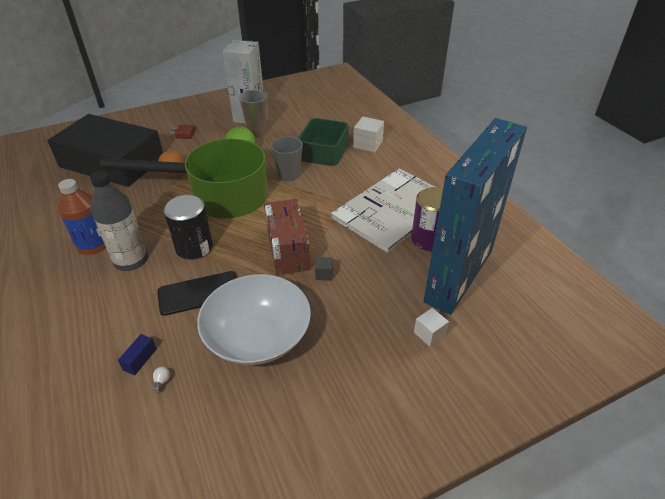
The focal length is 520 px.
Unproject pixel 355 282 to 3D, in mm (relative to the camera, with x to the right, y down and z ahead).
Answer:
(43, 62, 975)

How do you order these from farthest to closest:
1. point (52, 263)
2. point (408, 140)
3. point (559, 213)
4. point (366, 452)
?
point (559, 213) > point (408, 140) > point (52, 263) > point (366, 452)

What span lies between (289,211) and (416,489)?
0.542 meters

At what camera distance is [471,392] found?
80.3 centimetres

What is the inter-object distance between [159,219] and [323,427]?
1.965 feet

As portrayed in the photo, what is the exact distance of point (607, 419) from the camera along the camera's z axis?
1.691 meters

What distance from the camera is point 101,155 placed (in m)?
1.161

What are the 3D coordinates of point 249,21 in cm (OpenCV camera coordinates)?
(-36.2, -100.0, 226.5)

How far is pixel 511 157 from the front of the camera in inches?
32.61

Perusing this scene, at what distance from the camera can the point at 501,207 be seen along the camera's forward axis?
0.930 m

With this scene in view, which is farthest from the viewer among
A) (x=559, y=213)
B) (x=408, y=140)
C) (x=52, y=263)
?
(x=559, y=213)

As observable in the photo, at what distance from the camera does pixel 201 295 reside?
0.942 m

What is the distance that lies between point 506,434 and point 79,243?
2.760 feet

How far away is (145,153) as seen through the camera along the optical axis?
1218mm

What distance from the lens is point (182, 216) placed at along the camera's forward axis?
0.946m

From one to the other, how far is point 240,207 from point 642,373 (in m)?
0.798

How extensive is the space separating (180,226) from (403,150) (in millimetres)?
615

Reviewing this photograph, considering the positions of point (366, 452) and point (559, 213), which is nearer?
point (366, 452)

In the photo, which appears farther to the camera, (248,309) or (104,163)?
(104,163)

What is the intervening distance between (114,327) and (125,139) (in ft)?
1.668

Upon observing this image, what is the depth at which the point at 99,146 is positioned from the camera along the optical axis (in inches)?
46.59

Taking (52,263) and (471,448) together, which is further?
(52,263)

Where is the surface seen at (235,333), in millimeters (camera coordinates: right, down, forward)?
(-166, 143, 885)
